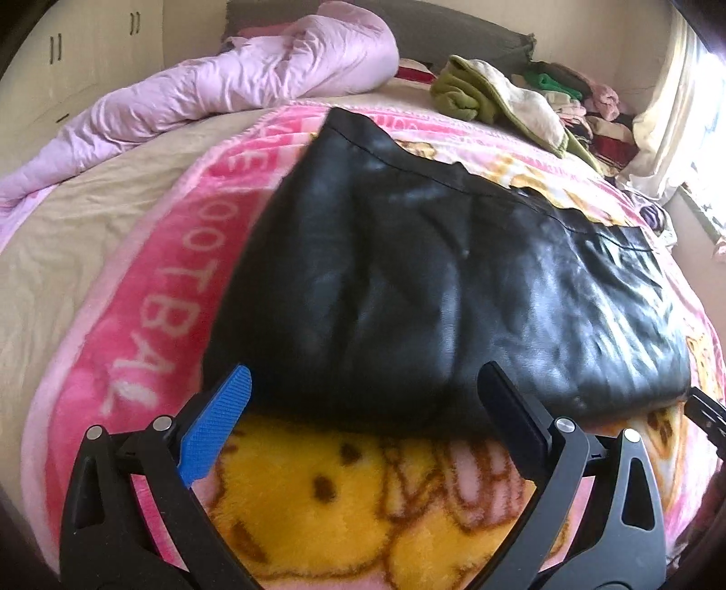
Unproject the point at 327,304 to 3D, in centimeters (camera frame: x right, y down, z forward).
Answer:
(-1.7, 0.7, 13.7)

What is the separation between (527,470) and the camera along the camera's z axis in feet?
0.201

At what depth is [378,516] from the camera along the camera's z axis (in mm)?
98

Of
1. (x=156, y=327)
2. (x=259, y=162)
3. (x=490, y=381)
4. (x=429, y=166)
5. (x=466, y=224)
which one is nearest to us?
(x=490, y=381)

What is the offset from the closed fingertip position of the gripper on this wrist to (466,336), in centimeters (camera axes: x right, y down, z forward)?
(5.4, -1.1, 0.7)

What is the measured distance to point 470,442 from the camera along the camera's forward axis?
5.16 inches

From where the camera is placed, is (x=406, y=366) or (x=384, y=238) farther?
(x=384, y=238)

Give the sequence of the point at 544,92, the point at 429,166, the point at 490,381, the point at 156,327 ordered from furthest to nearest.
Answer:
the point at 544,92 > the point at 429,166 > the point at 156,327 > the point at 490,381

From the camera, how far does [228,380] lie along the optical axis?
8.9cm

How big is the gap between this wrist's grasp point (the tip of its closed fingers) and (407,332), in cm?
2.7

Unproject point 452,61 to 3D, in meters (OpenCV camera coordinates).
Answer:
(0.299, -0.755, 0.659)

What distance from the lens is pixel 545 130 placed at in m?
0.649

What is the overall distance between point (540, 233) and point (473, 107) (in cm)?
72.8

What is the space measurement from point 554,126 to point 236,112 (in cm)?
95.7

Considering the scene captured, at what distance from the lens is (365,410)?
11.9 centimetres

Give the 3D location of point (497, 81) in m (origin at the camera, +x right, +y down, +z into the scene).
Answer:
(0.434, -0.669, 0.637)

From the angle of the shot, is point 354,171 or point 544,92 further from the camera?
point 544,92

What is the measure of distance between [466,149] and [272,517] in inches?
21.01

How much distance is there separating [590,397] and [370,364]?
14.6 cm

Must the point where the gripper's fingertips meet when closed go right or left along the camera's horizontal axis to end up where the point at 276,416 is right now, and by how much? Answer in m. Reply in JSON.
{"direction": "left", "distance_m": 0.043}

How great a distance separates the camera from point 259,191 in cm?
26.0

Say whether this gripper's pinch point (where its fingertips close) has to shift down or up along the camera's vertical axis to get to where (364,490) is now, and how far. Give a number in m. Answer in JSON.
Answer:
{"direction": "down", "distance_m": 0.060}

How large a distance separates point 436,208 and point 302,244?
10.5 cm

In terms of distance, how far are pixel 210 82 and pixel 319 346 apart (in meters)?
0.656

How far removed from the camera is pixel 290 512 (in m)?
0.094

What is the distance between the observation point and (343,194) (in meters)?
0.177

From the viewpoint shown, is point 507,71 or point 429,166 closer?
point 429,166
